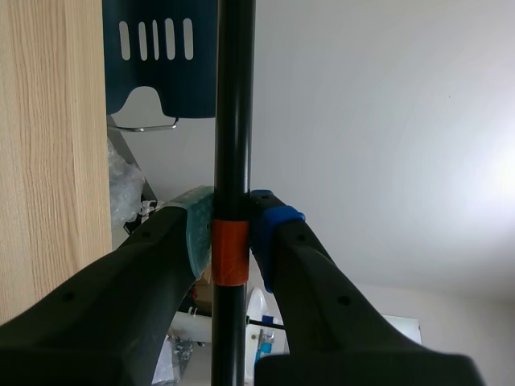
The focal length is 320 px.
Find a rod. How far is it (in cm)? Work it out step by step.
Position in the image: (234, 121)
Edges: (214, 192), (247, 193)
Size in the image = sqrt((247 - 214)**2 + (193 - 192)**2) = 33 px
Physical size ~ 1.2 cm
Depth = focal length * physical size / size in the image = 320 * 1.2 / 33 = 11.6 cm
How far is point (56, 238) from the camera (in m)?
0.418
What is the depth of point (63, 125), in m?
0.414
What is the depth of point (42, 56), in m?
0.374
